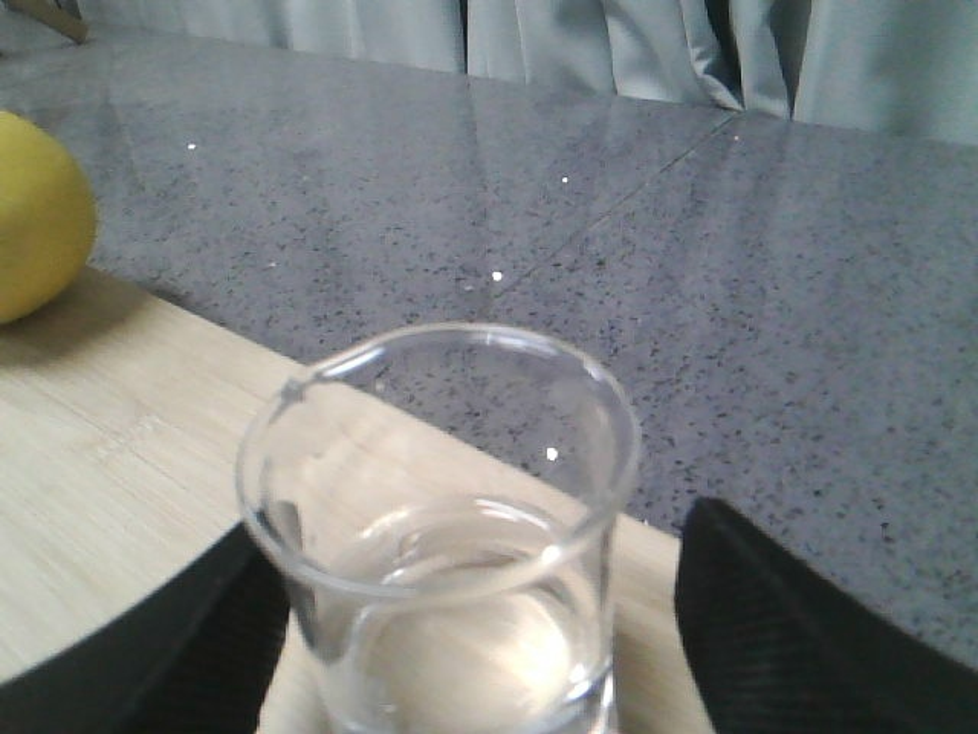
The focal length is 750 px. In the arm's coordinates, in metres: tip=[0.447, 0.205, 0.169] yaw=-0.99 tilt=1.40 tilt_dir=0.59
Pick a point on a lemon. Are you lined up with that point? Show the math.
Lemon: pixel (46, 194)
Going straight down, the gripper lands at: (502, 588)
Error right in the image ≈ -0.120 m
Error up in the image ≈ 0.120 m
Image right, in the arm's axes = (cos(yaw), sin(yaw)) = (cos(-0.99), sin(-0.99)) = (0.549, -0.836)
Image up, in the arm's axes = (-sin(yaw), cos(yaw)) = (0.836, 0.549)
Move = error right × image right + error up × image up = -0.120 × (0.549, -0.836) + 0.120 × (0.836, 0.549) = (0.034, 0.166) m
Target = tip + move = (0.447, 0.205) + (0.034, 0.166) = (0.481, 0.371) m
Length of the move = √(0.034² + 0.166²) = 0.169 m
Lined up (within 0.02 m)? 0.169 ≥ 0.02, so no
